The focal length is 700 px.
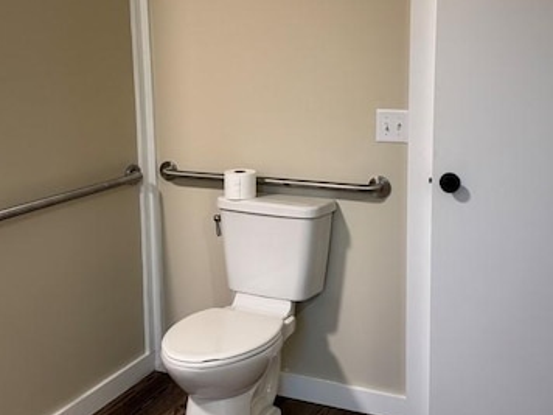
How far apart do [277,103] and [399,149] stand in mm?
462

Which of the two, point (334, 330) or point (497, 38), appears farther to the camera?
point (334, 330)

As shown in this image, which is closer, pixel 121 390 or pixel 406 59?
pixel 406 59

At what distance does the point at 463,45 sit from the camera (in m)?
2.03

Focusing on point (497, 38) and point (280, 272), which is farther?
point (280, 272)

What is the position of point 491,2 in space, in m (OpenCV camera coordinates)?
(0.63, -0.60, 1.97)

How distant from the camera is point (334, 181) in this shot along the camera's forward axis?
2366 mm

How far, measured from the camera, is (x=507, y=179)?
6.81ft

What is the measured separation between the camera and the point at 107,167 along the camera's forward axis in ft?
8.27

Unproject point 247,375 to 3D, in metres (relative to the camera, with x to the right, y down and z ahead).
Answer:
(-0.08, 0.49, 2.10)

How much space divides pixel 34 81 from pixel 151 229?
77 cm

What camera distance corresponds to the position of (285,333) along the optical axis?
2.31m

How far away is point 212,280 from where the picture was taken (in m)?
2.69

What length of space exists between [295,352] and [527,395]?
82cm

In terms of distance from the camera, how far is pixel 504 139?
205 centimetres

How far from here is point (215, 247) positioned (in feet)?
8.69

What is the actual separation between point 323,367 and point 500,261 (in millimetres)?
784

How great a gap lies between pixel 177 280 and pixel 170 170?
446 mm

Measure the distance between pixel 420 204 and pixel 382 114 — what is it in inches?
12.5

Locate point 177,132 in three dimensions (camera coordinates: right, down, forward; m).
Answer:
(-0.37, -0.28, 2.61)

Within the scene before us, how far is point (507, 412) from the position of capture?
226 centimetres
